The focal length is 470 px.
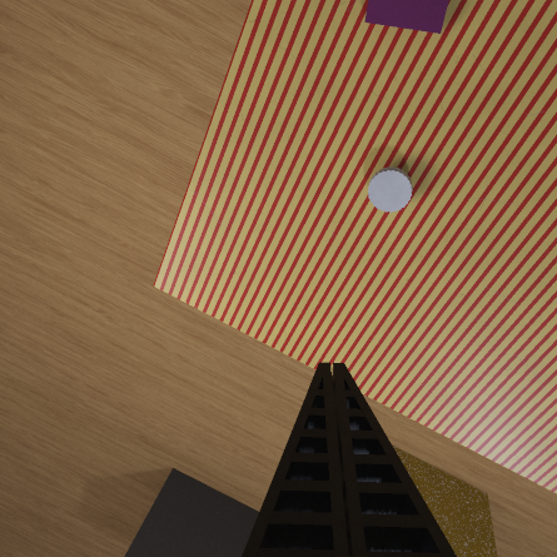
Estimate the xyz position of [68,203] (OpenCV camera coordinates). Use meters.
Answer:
(-0.671, -0.242, 1.533)

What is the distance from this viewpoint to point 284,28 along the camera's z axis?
0.348 m

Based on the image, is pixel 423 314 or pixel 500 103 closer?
pixel 500 103

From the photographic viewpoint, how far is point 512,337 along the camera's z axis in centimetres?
41.9

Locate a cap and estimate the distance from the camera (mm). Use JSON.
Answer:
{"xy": [389, 189], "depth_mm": 373}

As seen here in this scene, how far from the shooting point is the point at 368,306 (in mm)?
441

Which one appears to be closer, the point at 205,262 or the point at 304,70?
the point at 304,70

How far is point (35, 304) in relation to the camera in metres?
1.782

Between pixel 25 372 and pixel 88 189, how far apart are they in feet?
3.022

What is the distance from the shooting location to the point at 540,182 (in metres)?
0.352

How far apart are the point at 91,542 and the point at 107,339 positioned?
1327 mm

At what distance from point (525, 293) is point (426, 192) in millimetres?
125

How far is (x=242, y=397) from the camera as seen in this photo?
1.740 m

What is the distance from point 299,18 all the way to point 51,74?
1.254 metres

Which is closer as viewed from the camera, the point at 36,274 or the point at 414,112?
the point at 414,112

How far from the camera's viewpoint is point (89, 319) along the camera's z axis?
1.749 m

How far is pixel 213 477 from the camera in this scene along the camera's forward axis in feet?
6.535

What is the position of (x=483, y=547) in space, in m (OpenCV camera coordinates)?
(0.640, 0.836, 1.473)
